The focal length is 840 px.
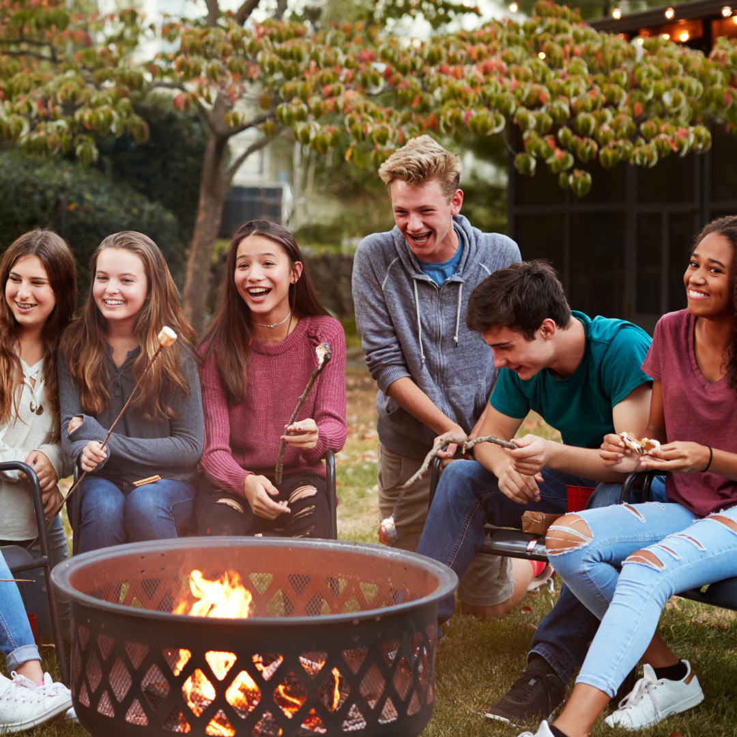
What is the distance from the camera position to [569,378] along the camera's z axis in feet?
9.04

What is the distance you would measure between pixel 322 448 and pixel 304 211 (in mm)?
16378

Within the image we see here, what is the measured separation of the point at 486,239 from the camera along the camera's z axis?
10.9 feet

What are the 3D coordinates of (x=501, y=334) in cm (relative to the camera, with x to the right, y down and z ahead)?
(41, -10, 257)

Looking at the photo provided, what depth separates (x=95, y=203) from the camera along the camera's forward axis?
9.57 metres

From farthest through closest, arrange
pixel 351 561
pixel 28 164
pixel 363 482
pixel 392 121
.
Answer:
1. pixel 28 164
2. pixel 392 121
3. pixel 363 482
4. pixel 351 561

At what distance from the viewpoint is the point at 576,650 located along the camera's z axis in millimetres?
2633

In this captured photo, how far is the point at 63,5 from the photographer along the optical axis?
319 inches

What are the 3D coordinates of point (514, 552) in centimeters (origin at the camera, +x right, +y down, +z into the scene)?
(48, 60, 274)

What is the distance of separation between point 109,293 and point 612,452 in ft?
5.92

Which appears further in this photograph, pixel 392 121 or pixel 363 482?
pixel 392 121

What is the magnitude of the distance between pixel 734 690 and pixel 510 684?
714 mm

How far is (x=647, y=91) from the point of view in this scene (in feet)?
22.7

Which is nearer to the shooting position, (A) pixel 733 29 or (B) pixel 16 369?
(B) pixel 16 369

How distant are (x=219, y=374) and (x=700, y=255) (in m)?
1.71

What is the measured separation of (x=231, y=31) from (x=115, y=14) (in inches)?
85.1

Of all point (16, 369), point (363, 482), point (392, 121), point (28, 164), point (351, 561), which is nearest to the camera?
point (351, 561)

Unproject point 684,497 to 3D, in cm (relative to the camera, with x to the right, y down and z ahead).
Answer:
(95, 39, 253)

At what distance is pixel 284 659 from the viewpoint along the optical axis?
1.61 meters

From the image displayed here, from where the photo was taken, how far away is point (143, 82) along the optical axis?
7258 millimetres

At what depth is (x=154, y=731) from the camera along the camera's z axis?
1.65 meters

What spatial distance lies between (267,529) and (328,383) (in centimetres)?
57

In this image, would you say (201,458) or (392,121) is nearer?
(201,458)
